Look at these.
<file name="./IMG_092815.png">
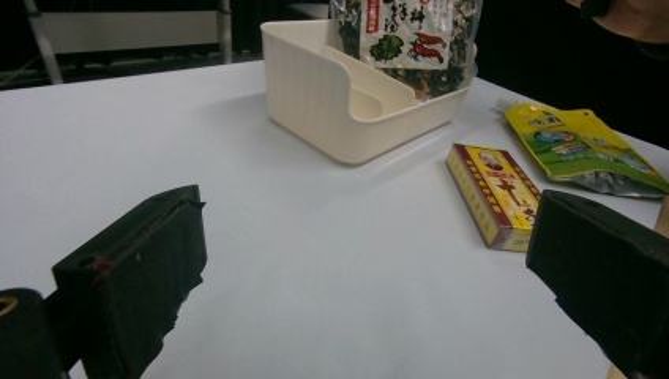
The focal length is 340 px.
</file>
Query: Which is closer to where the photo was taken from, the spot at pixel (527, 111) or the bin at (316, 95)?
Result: The bin at (316, 95), by the look of it.
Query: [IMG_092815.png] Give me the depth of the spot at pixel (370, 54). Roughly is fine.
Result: 15 in.
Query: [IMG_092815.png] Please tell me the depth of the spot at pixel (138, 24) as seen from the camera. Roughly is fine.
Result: The spot at pixel (138, 24) sits about 58 in away.
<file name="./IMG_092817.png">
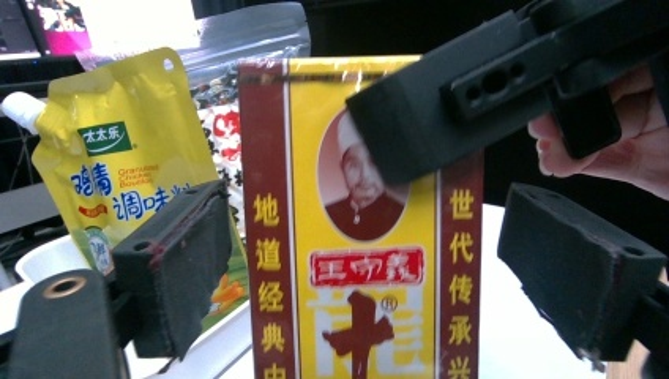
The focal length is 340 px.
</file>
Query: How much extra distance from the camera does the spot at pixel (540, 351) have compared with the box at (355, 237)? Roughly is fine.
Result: I'd say 6 in.
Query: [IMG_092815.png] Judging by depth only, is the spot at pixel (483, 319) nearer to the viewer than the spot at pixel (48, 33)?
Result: yes
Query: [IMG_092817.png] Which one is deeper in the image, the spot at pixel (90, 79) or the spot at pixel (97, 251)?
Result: Probably the spot at pixel (97, 251).
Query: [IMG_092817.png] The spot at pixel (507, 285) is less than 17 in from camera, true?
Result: yes
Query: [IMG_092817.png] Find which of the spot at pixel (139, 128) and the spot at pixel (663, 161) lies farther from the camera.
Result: The spot at pixel (139, 128) is further away.
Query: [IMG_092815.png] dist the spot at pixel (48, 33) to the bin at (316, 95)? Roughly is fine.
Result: Roughly 61 in.
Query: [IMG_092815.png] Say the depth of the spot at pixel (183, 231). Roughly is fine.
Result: I'd say 3 in.
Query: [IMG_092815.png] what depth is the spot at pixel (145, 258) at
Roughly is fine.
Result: Roughly 3 in.
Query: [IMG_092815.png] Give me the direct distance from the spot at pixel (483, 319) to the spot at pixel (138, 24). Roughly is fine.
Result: Straight line: 69 in.
